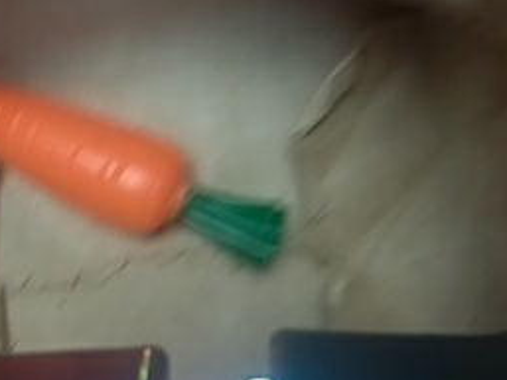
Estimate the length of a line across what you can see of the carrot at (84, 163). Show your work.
Physical size ≈ 2.7 cm
Edges: (69, 202), (102, 119)
Size in pixels = √((102 - 69)² + (202 - 119)²) = 89 px
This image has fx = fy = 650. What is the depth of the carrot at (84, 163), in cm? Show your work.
Depth = focal length × physical size / size in pixels = 650 × 2.7 / 89 = 19.7 cm
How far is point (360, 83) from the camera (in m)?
0.207
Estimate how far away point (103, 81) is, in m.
0.215
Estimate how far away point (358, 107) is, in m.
0.208
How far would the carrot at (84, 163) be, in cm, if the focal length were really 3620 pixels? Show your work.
Depth = focal length × physical size / size in pixels = 3620 × 2.7 / 89 = 109.8 cm
